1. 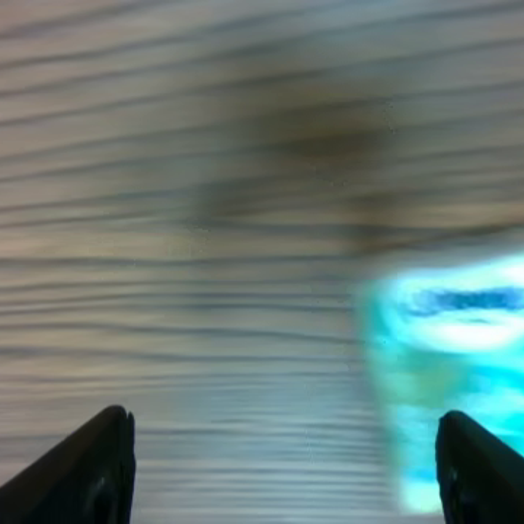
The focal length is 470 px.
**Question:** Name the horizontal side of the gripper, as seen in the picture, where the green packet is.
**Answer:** right

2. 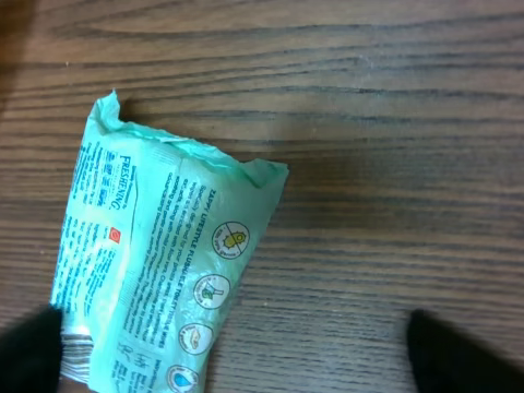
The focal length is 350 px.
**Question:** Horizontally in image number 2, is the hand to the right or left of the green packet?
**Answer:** right

